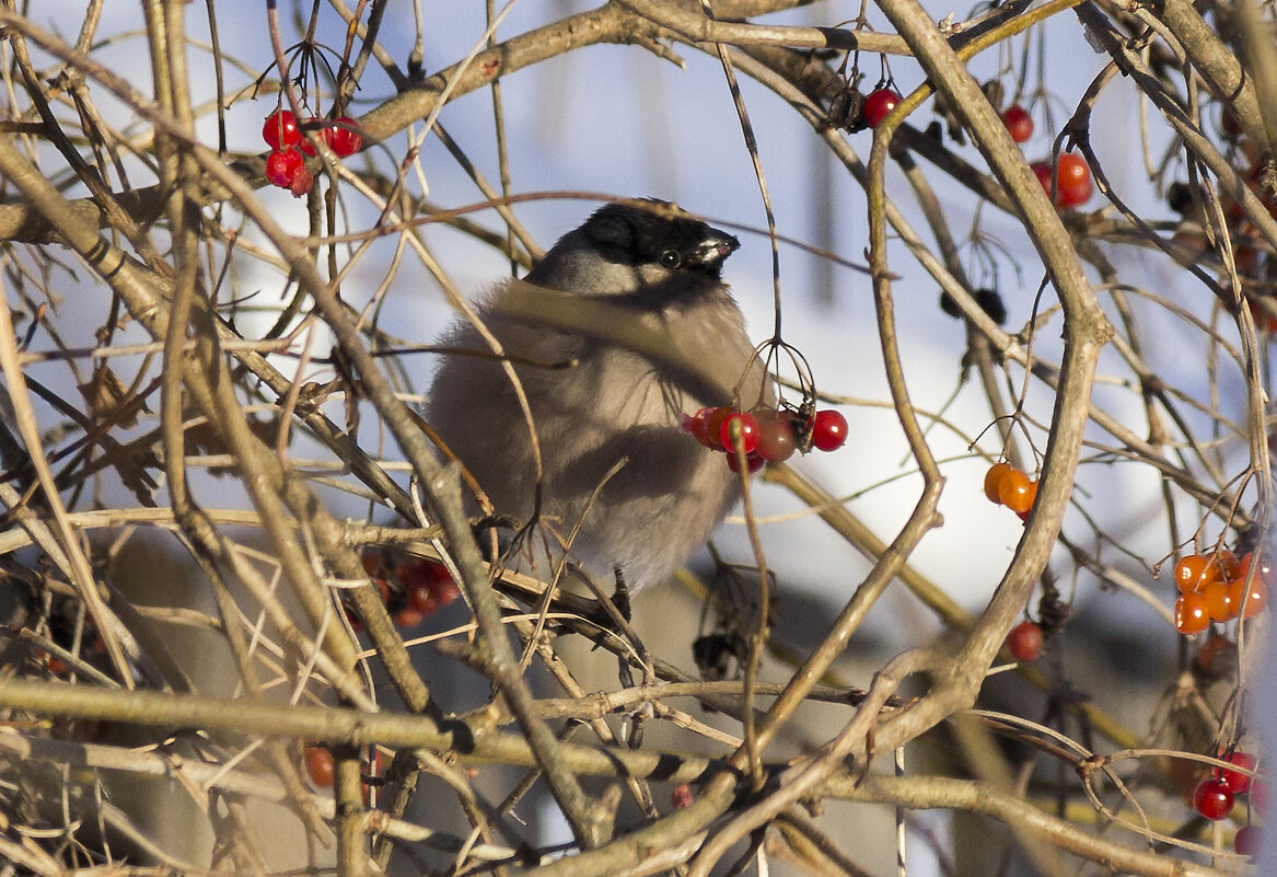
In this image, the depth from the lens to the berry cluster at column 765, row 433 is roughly 37.1 centimetres.
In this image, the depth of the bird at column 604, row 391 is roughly 43.9 centimetres.
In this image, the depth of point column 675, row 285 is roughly 48.8 centimetres.
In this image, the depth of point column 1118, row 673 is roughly 55.7 centimetres.
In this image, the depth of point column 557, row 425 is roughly 44.4 centimetres.
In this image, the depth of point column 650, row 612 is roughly 56.1 centimetres.
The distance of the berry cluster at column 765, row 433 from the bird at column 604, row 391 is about 7.6 centimetres.
